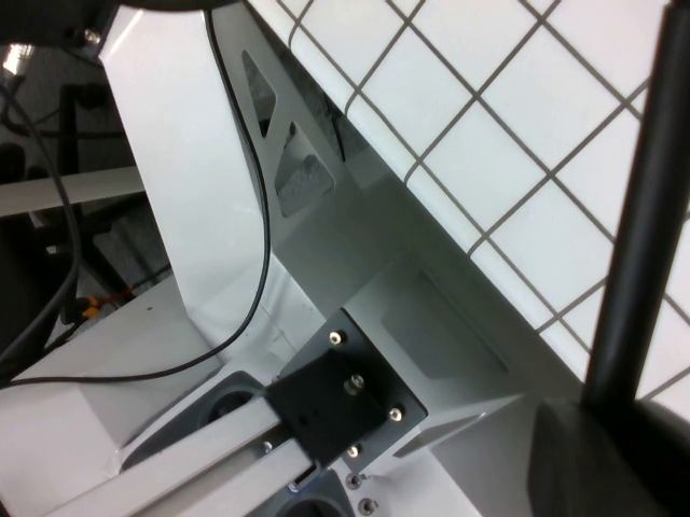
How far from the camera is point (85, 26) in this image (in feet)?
1.309

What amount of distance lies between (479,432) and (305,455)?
216 millimetres

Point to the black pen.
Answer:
(647, 238)

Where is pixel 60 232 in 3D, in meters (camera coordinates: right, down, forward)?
(-0.609, -0.088, 1.422)

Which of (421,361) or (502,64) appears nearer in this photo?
(502,64)

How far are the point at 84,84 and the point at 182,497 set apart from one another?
1534 mm

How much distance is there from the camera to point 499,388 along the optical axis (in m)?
0.458

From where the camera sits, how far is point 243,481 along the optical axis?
11.00 inches

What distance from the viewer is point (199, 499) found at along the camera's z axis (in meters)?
0.269

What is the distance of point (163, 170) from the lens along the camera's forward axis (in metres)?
0.469

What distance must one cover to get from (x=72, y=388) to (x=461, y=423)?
0.306 meters

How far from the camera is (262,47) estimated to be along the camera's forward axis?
0.411 m

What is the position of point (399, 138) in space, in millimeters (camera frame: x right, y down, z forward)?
(27, -64, 311)

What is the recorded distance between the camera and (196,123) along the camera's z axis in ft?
1.388

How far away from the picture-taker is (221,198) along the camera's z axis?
464 millimetres

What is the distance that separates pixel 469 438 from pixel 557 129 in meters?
0.275

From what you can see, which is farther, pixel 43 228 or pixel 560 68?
pixel 43 228

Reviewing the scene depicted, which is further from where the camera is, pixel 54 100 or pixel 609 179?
pixel 54 100
